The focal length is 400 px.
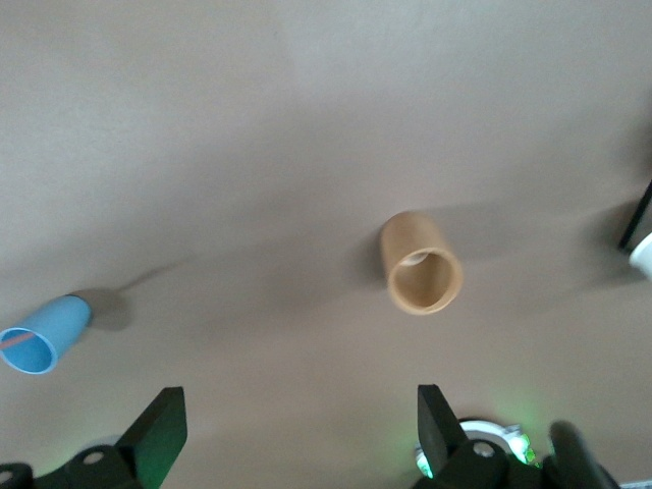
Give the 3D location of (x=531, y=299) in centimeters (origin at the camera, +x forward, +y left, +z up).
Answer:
(58.5, -30.3, -7.9)

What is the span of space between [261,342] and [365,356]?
0.558 ft

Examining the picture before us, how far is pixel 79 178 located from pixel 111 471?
54.3cm

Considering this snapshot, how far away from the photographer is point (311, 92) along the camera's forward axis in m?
0.476

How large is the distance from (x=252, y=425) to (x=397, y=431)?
265mm

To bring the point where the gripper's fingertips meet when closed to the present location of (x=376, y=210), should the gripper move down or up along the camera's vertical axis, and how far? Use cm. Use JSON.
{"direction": "up", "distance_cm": 10.8}

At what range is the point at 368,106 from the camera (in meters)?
0.481

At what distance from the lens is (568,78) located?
458 millimetres

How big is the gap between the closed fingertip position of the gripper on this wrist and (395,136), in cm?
39.7

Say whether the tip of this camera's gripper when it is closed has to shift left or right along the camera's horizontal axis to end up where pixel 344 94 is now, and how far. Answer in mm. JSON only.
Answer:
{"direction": "right", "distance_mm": 31}

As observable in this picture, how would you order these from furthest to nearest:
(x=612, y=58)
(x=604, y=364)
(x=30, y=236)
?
1. (x=604, y=364)
2. (x=30, y=236)
3. (x=612, y=58)

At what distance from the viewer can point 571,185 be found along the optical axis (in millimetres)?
511

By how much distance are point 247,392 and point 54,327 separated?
0.312 m

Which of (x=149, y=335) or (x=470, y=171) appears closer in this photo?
(x=470, y=171)

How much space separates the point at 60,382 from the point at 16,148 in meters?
0.414

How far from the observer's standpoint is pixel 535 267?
0.563 metres

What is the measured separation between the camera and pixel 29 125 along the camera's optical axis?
19.96 inches

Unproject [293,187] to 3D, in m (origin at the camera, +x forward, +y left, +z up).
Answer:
(0.528, 0.046, 0.078)

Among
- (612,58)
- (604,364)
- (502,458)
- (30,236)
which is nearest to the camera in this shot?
(502,458)

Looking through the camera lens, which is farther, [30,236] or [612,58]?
[30,236]

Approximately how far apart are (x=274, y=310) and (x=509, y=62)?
457 mm

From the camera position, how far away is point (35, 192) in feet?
1.787

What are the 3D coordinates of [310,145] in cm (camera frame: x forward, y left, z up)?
(50.4, 2.3, 12.9)

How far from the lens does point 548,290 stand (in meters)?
0.578

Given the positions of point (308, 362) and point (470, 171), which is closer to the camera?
point (470, 171)

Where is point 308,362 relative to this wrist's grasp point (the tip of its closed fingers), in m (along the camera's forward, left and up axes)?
(0.487, 0.023, -0.132)

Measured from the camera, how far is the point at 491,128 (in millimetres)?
486
